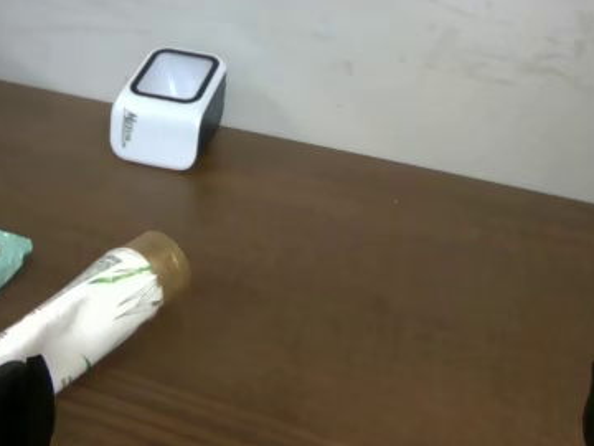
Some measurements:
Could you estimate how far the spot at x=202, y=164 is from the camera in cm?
About 55.2 cm from the camera.

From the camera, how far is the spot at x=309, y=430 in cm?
Its depth is about 29.5 cm.

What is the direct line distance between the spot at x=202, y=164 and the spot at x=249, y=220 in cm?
~11.4 cm

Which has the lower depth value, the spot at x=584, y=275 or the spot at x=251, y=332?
The spot at x=251, y=332, by the look of it.

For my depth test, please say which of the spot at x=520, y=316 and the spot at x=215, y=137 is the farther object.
I'd go with the spot at x=215, y=137.

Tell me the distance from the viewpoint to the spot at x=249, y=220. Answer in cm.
The camera is 47.2 cm from the spot at x=249, y=220.

